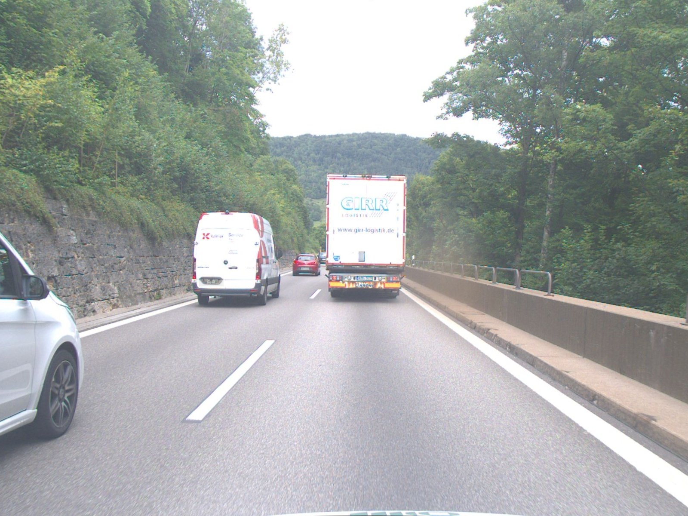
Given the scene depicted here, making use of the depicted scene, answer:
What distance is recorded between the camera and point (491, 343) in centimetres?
1209

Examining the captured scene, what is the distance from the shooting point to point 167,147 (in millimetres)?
25231

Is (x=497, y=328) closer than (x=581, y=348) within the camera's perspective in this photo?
No

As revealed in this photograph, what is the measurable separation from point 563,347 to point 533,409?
4.09m

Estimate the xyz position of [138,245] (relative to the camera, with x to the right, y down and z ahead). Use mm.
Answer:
(-6012, -348, 20590)

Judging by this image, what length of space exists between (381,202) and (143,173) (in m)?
8.02

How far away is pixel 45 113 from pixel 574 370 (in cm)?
1240

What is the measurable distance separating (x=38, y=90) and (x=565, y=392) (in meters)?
12.3

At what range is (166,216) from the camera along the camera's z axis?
24555 millimetres

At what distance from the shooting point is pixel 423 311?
1891 centimetres

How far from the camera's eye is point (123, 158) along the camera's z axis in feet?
70.3

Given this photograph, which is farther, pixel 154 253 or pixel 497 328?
pixel 154 253

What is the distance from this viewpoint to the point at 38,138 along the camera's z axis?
1557 centimetres

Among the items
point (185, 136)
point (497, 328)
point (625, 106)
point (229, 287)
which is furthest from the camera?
point (185, 136)

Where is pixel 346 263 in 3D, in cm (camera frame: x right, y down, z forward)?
(7, 17, 2145)

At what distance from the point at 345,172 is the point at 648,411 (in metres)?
16.0

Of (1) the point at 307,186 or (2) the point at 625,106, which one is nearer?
(1) the point at 307,186

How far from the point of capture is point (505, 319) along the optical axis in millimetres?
15143

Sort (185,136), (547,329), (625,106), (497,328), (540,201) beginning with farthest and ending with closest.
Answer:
1. (540,201)
2. (185,136)
3. (625,106)
4. (497,328)
5. (547,329)

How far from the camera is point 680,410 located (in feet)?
20.5

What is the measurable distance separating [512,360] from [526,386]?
7.18 feet

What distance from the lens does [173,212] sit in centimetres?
2539

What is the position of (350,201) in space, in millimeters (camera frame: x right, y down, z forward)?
(209, -1683, 21472)
